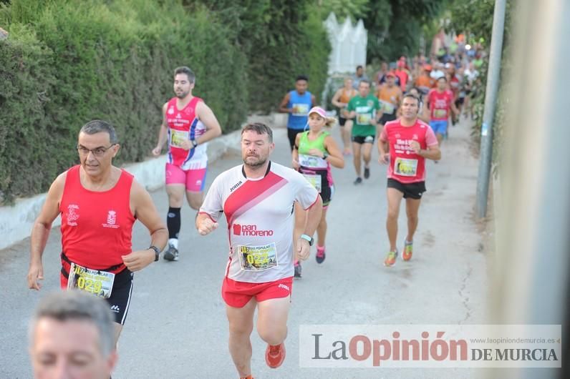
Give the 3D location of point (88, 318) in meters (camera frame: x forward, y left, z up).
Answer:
(2.22, 0.58, -0.38)

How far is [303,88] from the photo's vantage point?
1542 centimetres

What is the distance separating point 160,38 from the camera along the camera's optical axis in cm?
1335

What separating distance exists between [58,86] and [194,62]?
5.82m

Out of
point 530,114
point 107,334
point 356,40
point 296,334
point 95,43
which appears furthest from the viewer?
point 356,40

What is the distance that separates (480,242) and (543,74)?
9.64m

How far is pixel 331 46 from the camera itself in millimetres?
29578

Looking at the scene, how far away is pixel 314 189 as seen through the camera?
5.45 meters

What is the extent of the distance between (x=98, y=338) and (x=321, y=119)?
21.2 feet

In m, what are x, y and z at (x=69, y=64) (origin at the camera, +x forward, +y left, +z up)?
(9.76, 2.79, 1.63)

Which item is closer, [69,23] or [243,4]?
[69,23]

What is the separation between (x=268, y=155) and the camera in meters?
5.33

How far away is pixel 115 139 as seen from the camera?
481cm

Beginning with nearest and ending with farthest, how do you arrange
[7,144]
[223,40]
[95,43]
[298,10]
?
[7,144], [95,43], [223,40], [298,10]

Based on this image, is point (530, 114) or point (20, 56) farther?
point (20, 56)

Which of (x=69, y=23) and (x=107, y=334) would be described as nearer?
(x=107, y=334)

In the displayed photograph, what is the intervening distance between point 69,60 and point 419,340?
5878 millimetres

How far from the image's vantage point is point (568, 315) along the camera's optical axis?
129 cm

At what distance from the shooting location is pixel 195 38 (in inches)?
603

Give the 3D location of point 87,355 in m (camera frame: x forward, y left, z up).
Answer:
(2.20, 0.58, -0.49)

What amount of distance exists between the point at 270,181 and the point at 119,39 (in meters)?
7.11

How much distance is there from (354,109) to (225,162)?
3.16 meters

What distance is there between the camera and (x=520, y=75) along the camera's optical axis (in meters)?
1.27
